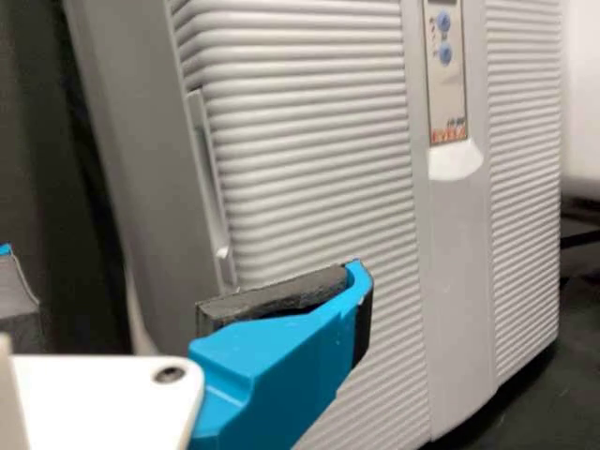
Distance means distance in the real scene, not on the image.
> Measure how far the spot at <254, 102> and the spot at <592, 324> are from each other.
44.0cm.
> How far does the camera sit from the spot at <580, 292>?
50.7cm.
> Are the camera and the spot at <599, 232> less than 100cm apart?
Yes.
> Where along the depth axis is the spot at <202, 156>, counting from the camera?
21.3cm.
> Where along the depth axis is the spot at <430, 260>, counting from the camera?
28.2cm.
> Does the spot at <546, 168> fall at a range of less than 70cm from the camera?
Yes.
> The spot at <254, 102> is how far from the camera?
20.1cm.
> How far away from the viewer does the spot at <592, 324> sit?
44.3cm.
